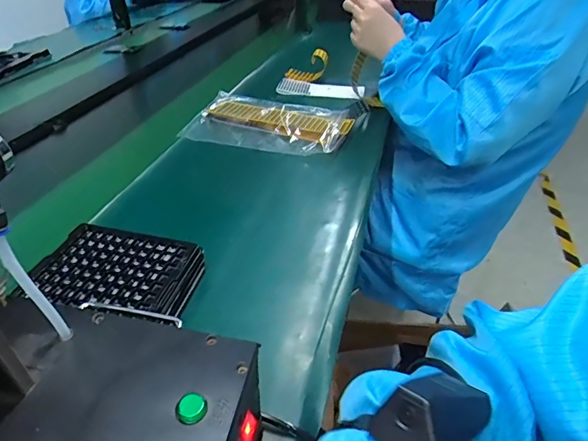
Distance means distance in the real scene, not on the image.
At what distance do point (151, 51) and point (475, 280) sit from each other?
1640 mm

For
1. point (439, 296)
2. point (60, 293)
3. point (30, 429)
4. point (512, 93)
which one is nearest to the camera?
point (30, 429)

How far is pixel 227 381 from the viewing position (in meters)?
0.257

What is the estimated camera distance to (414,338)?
40.99 inches

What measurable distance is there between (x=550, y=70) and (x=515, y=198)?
0.333m

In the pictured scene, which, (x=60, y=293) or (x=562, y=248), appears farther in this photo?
(x=562, y=248)

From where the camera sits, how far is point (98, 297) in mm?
406

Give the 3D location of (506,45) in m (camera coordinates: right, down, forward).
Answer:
(0.327, -0.270, 0.666)

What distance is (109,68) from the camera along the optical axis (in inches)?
65.47

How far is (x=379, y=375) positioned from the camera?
0.860 feet

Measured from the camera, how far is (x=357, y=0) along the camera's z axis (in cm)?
78.6

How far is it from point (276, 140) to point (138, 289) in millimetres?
412

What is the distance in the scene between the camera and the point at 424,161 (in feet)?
2.889

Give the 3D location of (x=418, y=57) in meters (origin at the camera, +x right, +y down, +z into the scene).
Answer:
(0.209, -0.273, 0.717)

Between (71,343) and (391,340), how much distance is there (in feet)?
2.938

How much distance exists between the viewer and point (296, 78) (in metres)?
1.004

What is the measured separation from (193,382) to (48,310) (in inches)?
4.21

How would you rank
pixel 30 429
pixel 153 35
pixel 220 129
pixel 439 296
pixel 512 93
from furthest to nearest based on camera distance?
pixel 153 35 > pixel 439 296 > pixel 220 129 > pixel 512 93 > pixel 30 429

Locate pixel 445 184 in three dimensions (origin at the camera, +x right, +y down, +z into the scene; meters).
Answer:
(0.300, -0.072, 0.850)

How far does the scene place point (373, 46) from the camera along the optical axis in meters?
0.786

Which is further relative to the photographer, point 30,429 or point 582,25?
point 582,25

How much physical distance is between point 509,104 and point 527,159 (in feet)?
0.725

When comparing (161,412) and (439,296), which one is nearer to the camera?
(161,412)
